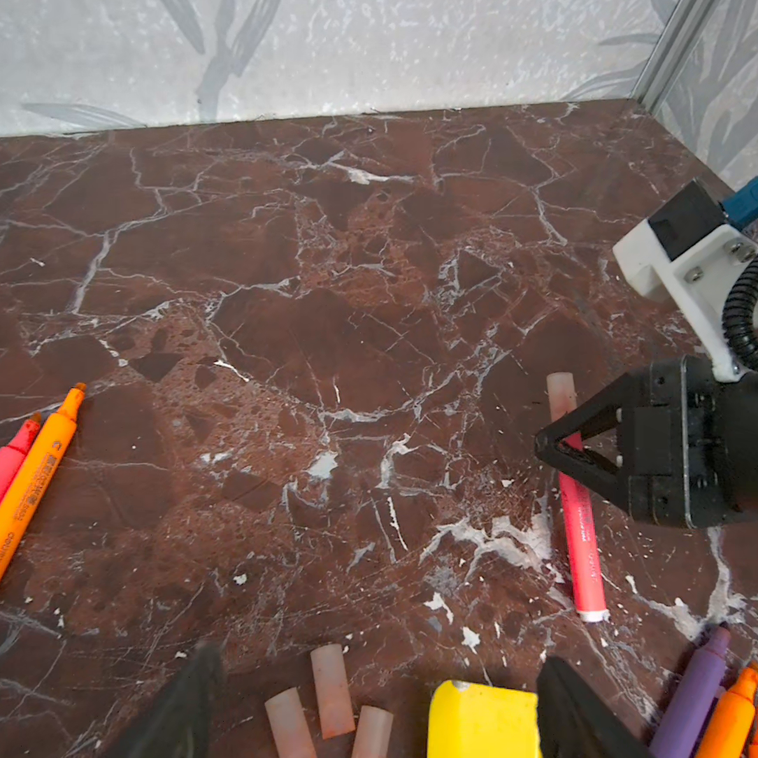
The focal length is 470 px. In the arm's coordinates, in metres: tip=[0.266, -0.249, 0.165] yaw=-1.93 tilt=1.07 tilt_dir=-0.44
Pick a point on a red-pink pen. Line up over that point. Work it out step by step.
Red-pink pen: at (580, 537)
Where the gripper would land: (320, 733)
Offset right in the picture ≈ 0.144 m
Offset up in the picture ≈ 0.088 m
Picture right, in the arm's axes = (cos(yaw), sin(yaw)) = (cos(-1.93), sin(-1.93)) = (-0.352, -0.936)
Picture up, in the arm's axes = (-sin(yaw), cos(yaw)) = (0.936, -0.352)
Move = offset right × picture right + offset up × picture up = 0.144 × (-0.352, -0.936) + 0.088 × (0.936, -0.352) = (0.032, -0.166) m
New position = tip + move = (0.266, -0.249) + (0.032, -0.166) = (0.298, -0.415) m
Length of the move = √(0.032² + (-0.166)²) = 0.169 m
Lined up before the move (within 0.02 m)? 0.169 ≥ 0.02, so no
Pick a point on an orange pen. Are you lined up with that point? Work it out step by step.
Orange pen: at (17, 501)
Where the gripper would land: (320, 733)
Offset right in the picture ≈ -0.163 m
Offset up in the picture ≈ 0.096 m
Picture right, in the arm's axes = (cos(yaw), sin(yaw)) = (cos(-1.93), sin(-1.93)) = (-0.352, -0.936)
Picture up, in the arm's axes = (-sin(yaw), cos(yaw)) = (0.936, -0.352)
Move = offset right × picture right + offset up × picture up = -0.163 × (-0.352, -0.936) + 0.096 × (0.936, -0.352) = (0.147, 0.119) m
New position = tip + move = (0.266, -0.249) + (0.147, 0.119) = (0.413, -0.130) m
Length of the move = √(0.147² + 0.119²) = 0.189 m
Lined up (within 0.02 m)? 0.189 ≥ 0.02, so no
